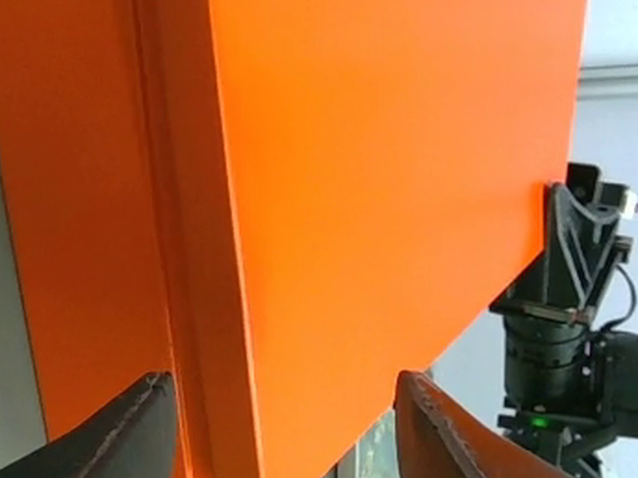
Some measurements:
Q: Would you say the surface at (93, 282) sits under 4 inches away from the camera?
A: No
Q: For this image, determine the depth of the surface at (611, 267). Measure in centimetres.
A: 47.3
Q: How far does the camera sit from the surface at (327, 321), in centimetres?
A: 21.1
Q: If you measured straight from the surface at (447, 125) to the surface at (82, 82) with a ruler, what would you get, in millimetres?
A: 138
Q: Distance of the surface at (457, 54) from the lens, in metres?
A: 0.269
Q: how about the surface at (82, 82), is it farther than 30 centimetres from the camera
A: No
